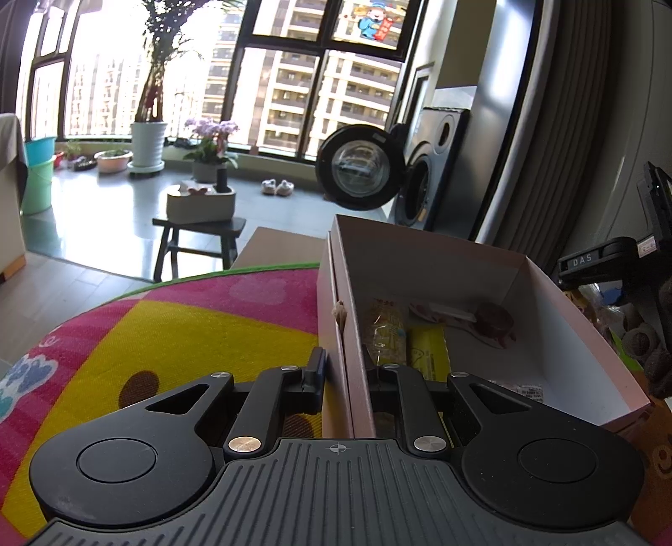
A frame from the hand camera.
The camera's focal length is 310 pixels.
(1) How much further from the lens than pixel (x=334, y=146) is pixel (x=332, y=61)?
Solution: Roughly 0.41 m farther from the camera.
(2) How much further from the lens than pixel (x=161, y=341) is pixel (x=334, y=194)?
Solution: Roughly 1.57 m farther from the camera.
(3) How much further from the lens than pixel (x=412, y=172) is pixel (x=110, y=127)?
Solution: Roughly 0.56 m farther from the camera.
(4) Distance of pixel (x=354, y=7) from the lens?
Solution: Roughly 1.82 m from the viewpoint.
